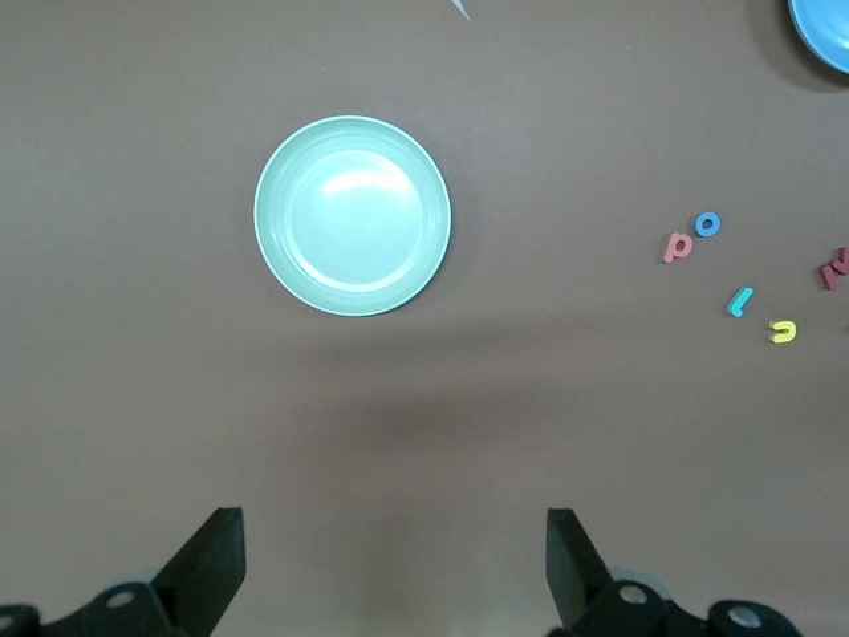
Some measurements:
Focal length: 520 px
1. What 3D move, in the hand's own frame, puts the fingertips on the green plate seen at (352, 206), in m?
left 0.069 m, then up 0.151 m, then forward 0.381 m
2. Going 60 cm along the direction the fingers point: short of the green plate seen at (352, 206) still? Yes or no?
no
